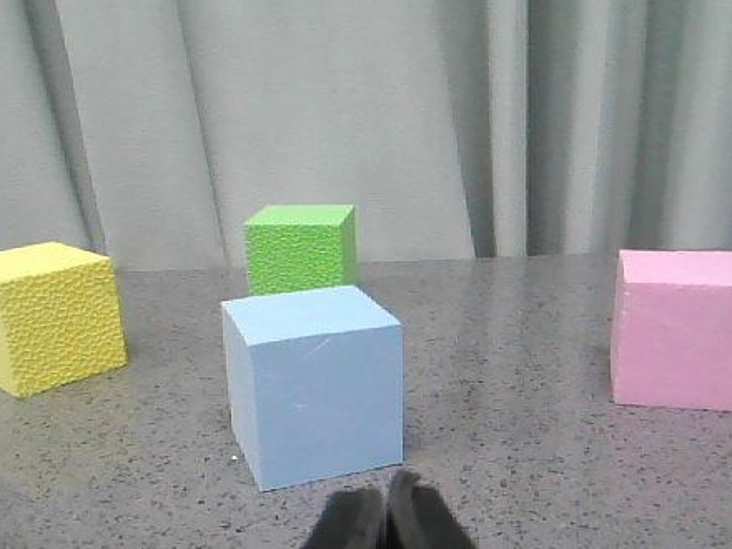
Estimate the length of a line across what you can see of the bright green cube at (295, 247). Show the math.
Real size ≈ 6.8 cm
Endpoints: (246, 250), (354, 244)
Apparent size = √((354 − 246)² + (250 − 244)²) = 108 px
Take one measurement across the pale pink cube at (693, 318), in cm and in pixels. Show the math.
Real size ≈ 7.6 cm
Endpoints: (687, 406), (698, 252)
Apparent size = √((698 − 687)² + (406 − 252)²) = 154 px
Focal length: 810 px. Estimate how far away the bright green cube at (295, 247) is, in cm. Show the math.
Distance from the camera = focal length × real size ÷ apparent size = 810 × 6.8 ÷ 108 = 51.0 cm
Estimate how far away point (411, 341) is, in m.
0.469
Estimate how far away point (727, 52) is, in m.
0.608
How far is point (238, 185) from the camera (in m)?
0.626
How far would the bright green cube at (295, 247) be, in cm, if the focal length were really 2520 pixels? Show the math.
Distance from the camera = focal length × real size ÷ apparent size = 2520 × 6.8 ÷ 108 = 158.7 cm
